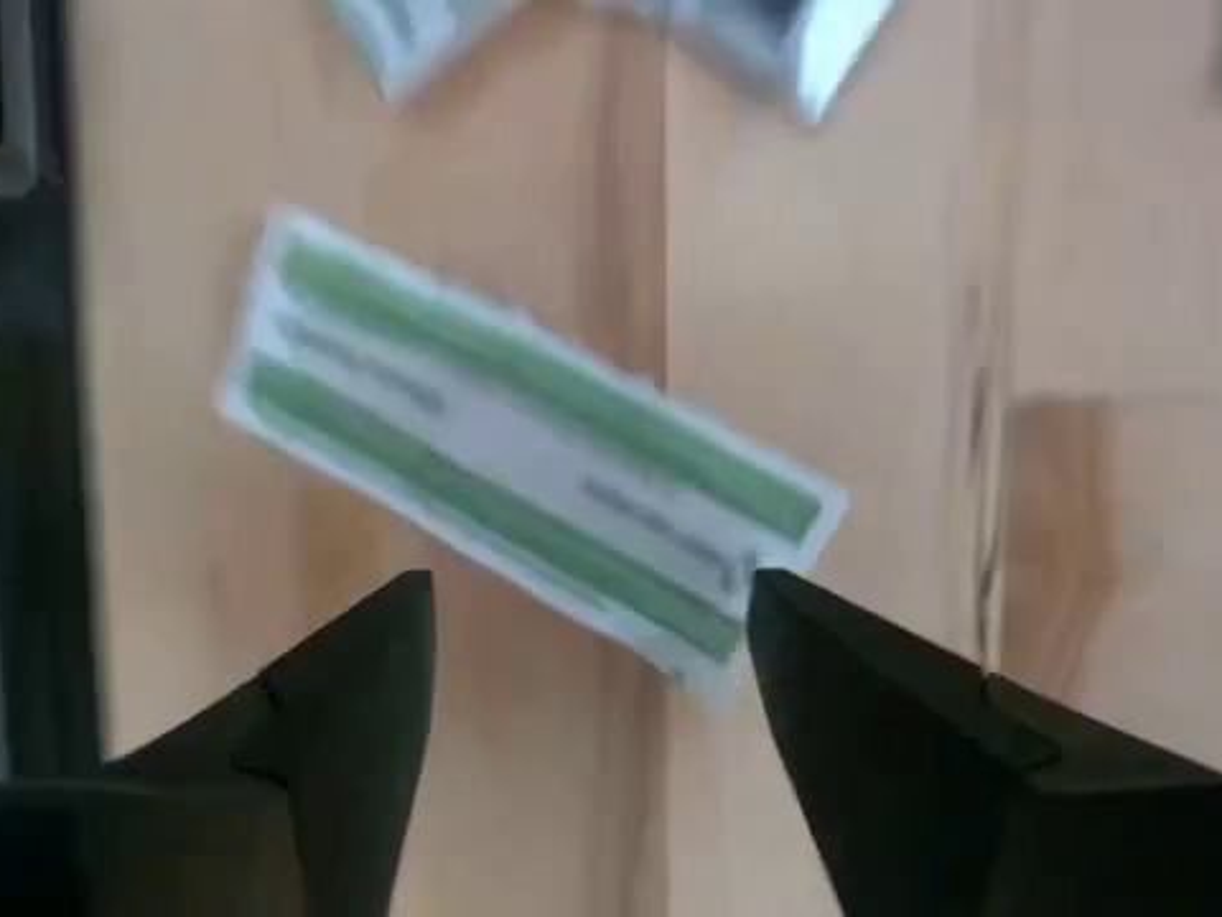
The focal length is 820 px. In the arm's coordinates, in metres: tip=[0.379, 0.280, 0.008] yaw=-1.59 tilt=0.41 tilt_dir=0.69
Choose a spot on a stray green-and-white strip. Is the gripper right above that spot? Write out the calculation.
Stray green-and-white strip: pixel (525, 477)
Going straight down, the gripper lands at: (613, 583)
Gap right in the image ≈ -0.012 m
Gap up in the image ≈ 0.015 m
Image right, in the arm's axes = (cos(yaw), sin(yaw)) = (cos(-1.59), sin(-1.59)) = (-0.019, -1.000)
Image up, in the arm's axes = (-sin(yaw), cos(yaw)) = (1.000, -0.019)
Move = gap right · image right + gap up · image up = -0.012 · (-0.019, -1.000) + 0.015 · (1.000, -0.019) = (0.015, 0.012) m
Goal = tip + move = (0.379, 0.280) + (0.015, 0.012) = (0.394, 0.292) m
Distance to move = √(0.015² + 0.012²) = 0.019 m
Lined up (within 0.02 m)? 0.019 < 0.02, so yes
